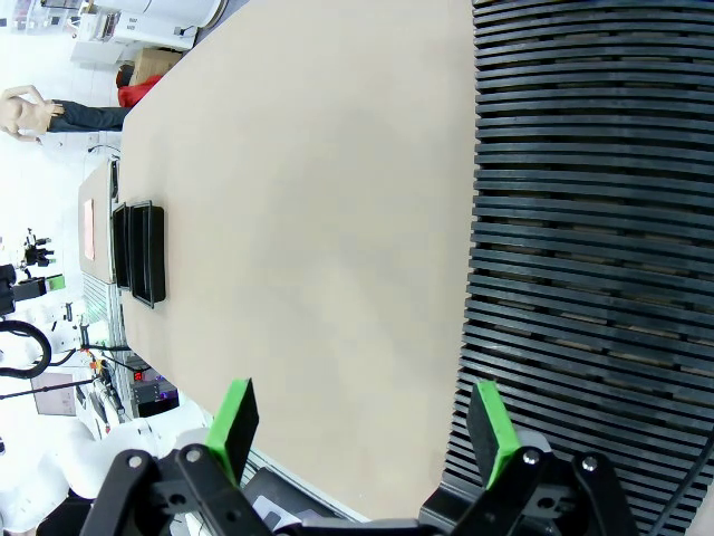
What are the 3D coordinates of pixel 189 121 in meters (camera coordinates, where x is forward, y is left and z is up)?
(0.554, 0.262, 0.246)

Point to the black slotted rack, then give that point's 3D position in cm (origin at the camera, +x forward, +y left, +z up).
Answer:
(590,235), at (18.4, -12.3, 2.3)

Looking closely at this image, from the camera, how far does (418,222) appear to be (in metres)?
0.287

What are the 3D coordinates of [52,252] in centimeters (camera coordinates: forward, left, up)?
(157.9, 151.3, 12.8)

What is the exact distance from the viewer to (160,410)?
2042 millimetres

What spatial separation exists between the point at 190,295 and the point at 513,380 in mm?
508

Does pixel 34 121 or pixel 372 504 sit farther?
pixel 34 121

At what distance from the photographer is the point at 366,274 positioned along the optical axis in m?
0.328

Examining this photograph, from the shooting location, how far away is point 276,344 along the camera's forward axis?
42.8 cm

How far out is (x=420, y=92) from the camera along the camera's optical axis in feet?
0.897

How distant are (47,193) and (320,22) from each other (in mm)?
3429

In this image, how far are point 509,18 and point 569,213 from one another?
0.127 meters

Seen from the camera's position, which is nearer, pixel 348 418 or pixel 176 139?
pixel 348 418

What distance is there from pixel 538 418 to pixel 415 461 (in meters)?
0.133

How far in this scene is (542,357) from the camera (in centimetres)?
20.5

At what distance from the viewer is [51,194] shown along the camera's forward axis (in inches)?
102.77

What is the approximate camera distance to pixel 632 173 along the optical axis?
0.170 meters

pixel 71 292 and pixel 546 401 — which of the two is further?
pixel 71 292
